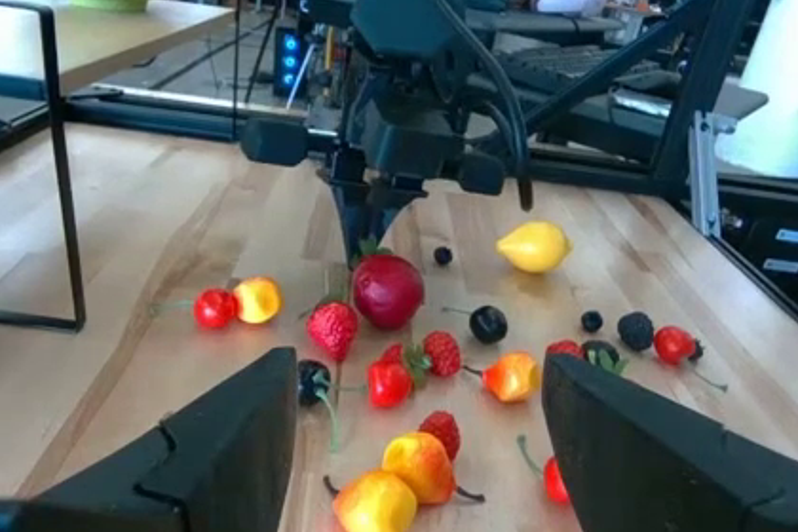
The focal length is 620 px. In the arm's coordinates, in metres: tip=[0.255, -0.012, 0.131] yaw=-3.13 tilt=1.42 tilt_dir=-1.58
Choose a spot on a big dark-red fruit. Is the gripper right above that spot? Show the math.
Big dark-red fruit: at (386, 287)
Where the gripper would land: below the picture
Offset right in the picture ≈ 0.020 m
Offset up in the picture ≈ 0.272 m
Picture right, in the arm's axes = (cos(yaw), sin(yaw)) = (cos(-3.13), sin(-3.13)) = (-1.000, -0.012)
Picture up, in the arm's axes = (-sin(yaw), cos(yaw)) = (0.012, -1.000)
Move = offset right * picture right + offset up * picture up = 0.020 * (-1.000, -0.012) + 0.272 * (0.012, -1.000) = (-0.017, -0.272) m
New position = tip + move = (0.255, -0.012) + (-0.017, -0.272) = (0.238, -0.284) m
Length of the move = sqrt((-0.017)^2 + (-0.272)^2) = 0.273 m
Lined up (within 0.02 m)? 0.273 >= 0.02, so no
